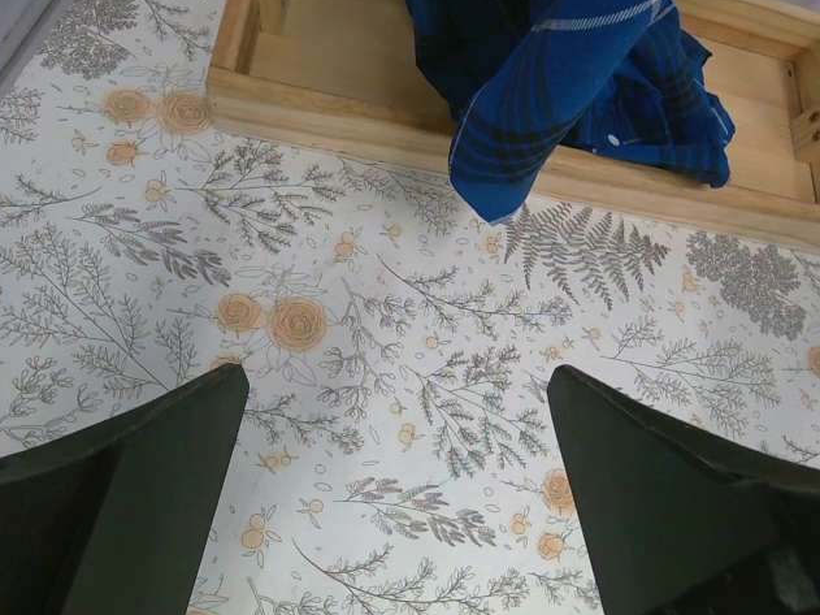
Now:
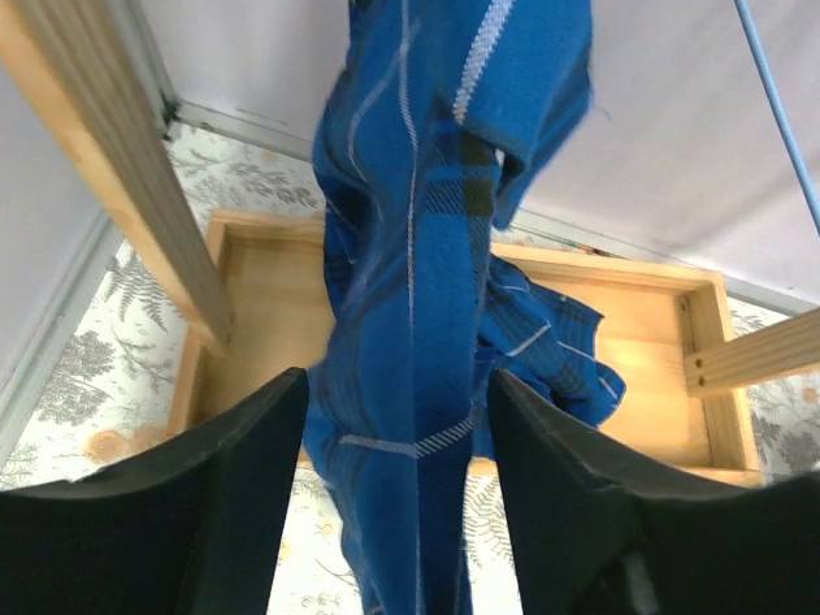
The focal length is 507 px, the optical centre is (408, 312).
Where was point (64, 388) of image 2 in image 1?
[73, 35]
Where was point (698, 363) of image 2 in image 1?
[813, 117]
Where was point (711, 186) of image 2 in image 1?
out of view
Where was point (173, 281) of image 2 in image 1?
out of view
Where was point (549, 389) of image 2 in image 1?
[661, 96]
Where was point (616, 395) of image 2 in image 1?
[727, 132]
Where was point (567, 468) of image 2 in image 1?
on the gripper
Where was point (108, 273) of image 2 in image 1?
out of view
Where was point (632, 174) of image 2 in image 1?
out of view
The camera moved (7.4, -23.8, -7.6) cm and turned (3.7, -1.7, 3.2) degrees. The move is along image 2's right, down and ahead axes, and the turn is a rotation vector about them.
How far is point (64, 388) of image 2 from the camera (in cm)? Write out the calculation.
Same point in image 1: (73, 35)
Lens distortion: small
Corrected for the turn = (73, 35) rotated by (-3.7, 1.7, -3.2) degrees = (91, 98)
Parallax in y = 98 − 388 = -290 px
Pixels from centre = 98 − 312 = -214 px
Depth = (focal length × move down − pixels from centre × move ahead) / parallax = (507 × (-23.8) − (-214) × (-7.6)) / (-290) = (-12066.6 − 1626.4) / (-290) = -13693 / (-290) = 47.2 cm
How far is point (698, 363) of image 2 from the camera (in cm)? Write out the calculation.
Same point in image 1: (813, 117)
Lens distortion: small
Corrected for the turn = (813, 117) rotated by (-3.7, 1.7, -3.2) degrees = (817, 127)
Parallax in y = 127 − 363 = -236 px
Pixels from centre = 127 − 312 = -185 px
Depth = (focal length × move down − pixels from centre × move ahead) / parallax = (507 × (-23.8) − (-185) × (-7.6)) / (-236) = (-12066.6 − 1406) / (-236) = -13472.6 / (-236) = 57.1 cm
